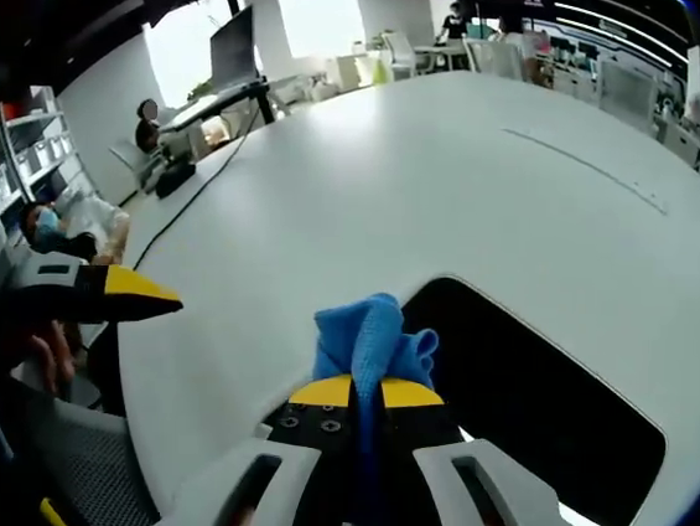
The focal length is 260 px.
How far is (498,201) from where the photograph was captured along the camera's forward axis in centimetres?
20.8

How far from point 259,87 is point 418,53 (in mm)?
3265

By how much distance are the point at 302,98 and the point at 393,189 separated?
491.5 cm

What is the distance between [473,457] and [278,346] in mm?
134

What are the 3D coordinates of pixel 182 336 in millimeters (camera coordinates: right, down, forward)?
(-136, 60, 175)

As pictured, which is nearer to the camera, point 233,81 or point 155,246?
point 155,246

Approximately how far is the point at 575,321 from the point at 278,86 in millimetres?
2241

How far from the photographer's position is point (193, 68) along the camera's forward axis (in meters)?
2.630

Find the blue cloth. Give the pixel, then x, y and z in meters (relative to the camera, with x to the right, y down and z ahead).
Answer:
(369, 335), at (0.009, 0.032, 0.112)

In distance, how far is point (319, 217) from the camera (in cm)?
23.8

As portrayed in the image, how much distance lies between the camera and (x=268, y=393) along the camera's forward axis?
136 mm

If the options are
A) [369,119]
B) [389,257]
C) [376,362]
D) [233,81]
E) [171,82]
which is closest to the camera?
[376,362]

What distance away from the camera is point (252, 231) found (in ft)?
0.809

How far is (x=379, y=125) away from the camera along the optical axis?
0.378m

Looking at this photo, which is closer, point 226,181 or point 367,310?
point 367,310

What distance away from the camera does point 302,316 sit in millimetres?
169

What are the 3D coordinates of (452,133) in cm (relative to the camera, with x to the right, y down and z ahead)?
(14.6, -18.5, 32.1)

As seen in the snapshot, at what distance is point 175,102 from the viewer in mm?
2786

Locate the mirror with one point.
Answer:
(537,403)
